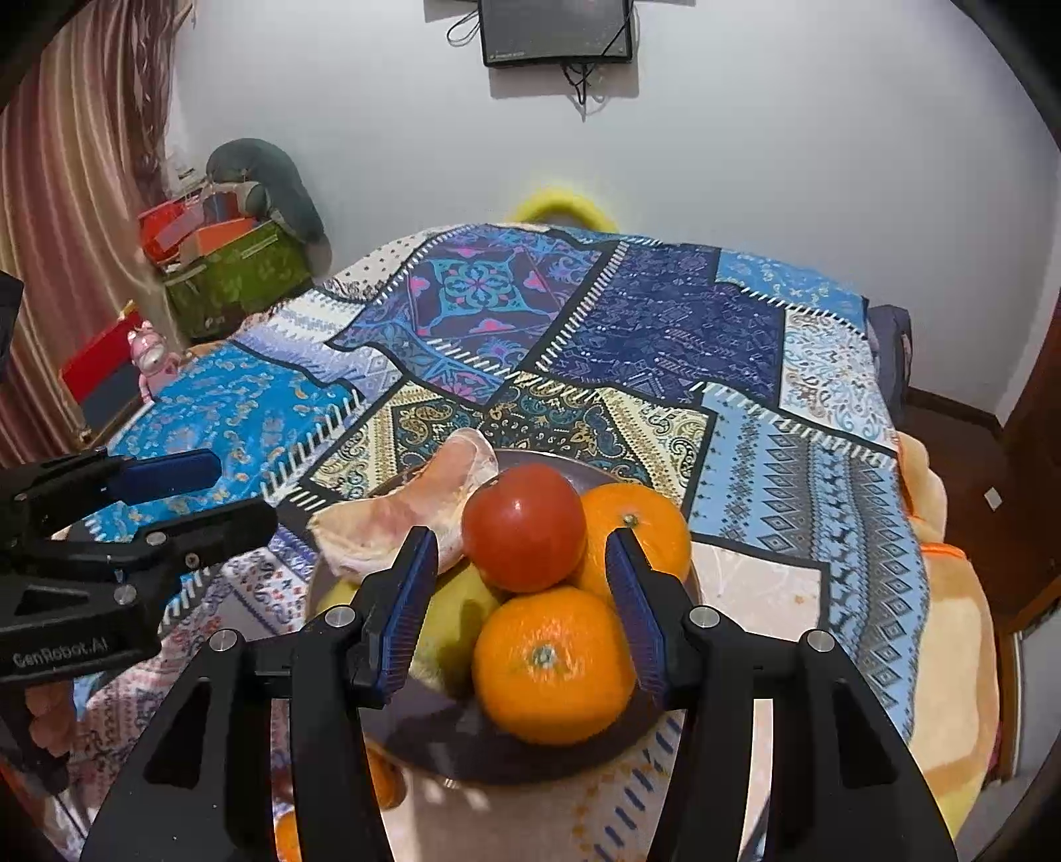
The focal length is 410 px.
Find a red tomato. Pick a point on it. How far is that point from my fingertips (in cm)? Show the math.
Where the fingertips would meet: at (521, 552), depth ≈ 12.9 cm
Red tomato: at (524, 522), depth ≈ 14.0 cm
Ahead = object depth − fingertip depth = 14.0 − 12.9 = 1.1 cm
Right of the fingertips ≈ 0.1 cm
Down from the fingertips ≈ -0.8 cm
Distance = √(ahead² + right² + down²) = √(1.1² + 0.1² + (-0.8)²) = 1.4 cm
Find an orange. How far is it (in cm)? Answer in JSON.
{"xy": [550, 660], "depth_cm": 12.4}
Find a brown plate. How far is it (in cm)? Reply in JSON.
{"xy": [429, 731], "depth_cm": 13.7}
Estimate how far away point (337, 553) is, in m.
0.142
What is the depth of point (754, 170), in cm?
80.4
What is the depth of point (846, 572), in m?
0.171
